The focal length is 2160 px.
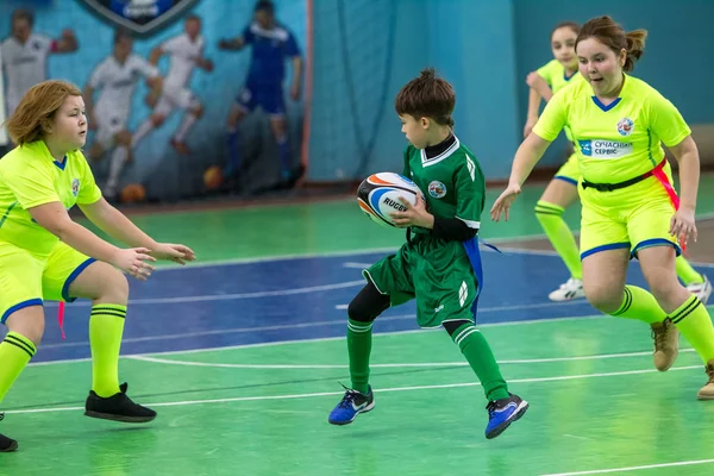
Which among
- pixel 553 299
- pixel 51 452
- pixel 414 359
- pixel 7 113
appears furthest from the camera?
pixel 7 113

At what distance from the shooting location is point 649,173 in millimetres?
10434

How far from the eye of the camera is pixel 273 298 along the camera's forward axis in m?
16.3

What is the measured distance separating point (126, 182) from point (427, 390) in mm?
18563

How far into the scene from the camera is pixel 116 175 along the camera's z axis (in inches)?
1138

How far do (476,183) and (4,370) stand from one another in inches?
87.2

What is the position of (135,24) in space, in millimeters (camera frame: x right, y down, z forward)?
(-2988, -2876, 29139)

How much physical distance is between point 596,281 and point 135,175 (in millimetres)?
19170

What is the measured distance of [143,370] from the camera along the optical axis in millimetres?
12338

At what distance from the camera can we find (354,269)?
59.8 feet

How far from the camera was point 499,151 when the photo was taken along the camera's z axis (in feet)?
100

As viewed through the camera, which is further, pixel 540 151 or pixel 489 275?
pixel 489 275

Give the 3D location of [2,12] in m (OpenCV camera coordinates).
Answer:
(-4.64, -2.95, 28.36)

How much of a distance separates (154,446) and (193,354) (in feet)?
11.8

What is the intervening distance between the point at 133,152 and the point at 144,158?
0.21 m

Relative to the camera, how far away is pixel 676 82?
3356 centimetres

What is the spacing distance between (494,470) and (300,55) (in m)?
22.1

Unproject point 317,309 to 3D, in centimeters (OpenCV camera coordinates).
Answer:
(-28, 51, 1531)

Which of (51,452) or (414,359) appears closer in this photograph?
(51,452)

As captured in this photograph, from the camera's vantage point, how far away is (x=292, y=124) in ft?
99.3

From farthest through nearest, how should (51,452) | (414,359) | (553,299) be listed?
(553,299) → (414,359) → (51,452)

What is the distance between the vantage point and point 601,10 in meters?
32.8

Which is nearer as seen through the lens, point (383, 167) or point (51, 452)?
point (51, 452)
